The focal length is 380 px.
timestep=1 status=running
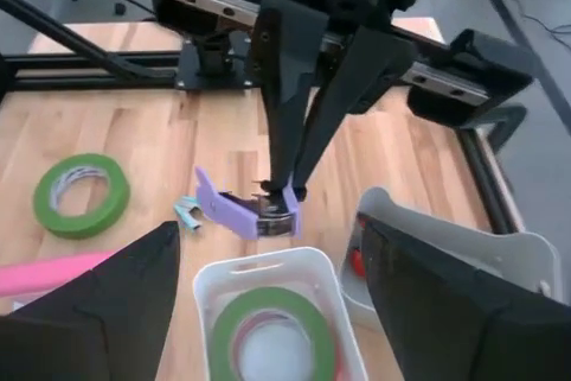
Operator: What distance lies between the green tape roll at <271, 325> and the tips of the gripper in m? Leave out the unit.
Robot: 0.335
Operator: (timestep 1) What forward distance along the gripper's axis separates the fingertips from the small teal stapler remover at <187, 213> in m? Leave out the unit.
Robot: 0.346
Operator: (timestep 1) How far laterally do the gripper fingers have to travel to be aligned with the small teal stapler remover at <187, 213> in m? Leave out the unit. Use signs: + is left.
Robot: +0.077
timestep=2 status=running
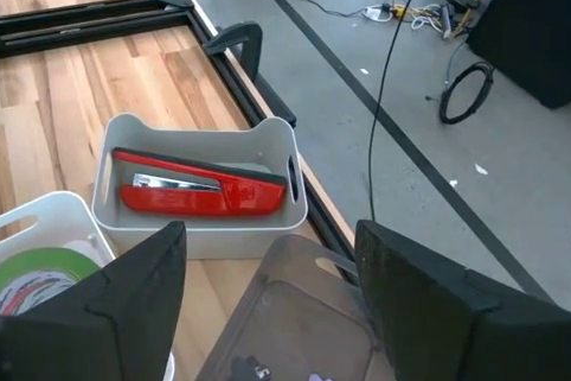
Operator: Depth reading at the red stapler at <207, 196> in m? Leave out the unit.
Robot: 0.403
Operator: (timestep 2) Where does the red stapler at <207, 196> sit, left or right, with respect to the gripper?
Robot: left
